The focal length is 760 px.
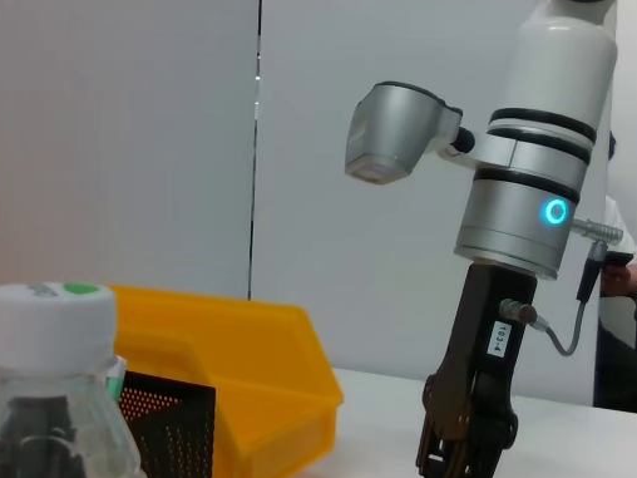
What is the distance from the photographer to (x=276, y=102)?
36.60 inches

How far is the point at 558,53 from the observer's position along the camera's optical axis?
0.425 m

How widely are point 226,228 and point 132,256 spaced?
6.77 inches

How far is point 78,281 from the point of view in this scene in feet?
2.246

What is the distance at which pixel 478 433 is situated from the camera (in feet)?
1.345

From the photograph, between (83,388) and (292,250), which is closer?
(83,388)

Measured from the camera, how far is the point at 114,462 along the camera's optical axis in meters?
0.192

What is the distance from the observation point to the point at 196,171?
839mm

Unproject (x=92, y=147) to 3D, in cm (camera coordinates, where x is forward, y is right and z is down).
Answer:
(69.1, -20.5, -8.3)

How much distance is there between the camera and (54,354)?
0.183 meters

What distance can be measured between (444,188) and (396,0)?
0.221 meters

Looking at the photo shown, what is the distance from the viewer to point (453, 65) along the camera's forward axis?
2.788 ft

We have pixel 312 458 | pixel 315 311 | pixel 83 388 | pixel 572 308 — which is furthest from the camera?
pixel 315 311

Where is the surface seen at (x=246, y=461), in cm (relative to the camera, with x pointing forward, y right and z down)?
(42.4, -4.0, 12.3)

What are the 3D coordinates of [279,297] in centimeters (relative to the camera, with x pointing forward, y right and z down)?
(94.0, -4.9, 7.3)

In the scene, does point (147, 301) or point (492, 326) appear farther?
point (147, 301)

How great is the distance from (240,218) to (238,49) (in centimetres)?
20.2

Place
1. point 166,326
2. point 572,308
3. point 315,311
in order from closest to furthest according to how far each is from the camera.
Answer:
point 166,326, point 572,308, point 315,311

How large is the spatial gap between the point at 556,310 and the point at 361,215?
0.783 ft

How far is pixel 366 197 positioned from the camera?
2.927 feet

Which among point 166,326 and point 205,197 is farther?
point 205,197

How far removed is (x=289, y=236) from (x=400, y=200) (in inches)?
5.80

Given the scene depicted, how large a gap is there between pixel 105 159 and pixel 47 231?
96 millimetres
